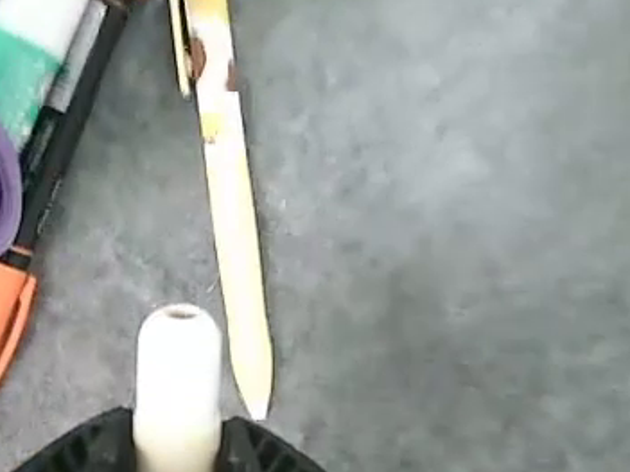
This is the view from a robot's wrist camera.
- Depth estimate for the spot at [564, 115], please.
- approx. 23.5 cm
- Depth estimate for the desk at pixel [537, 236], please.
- approx. 23.3 cm
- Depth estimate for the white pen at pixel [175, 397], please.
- approx. 11.6 cm
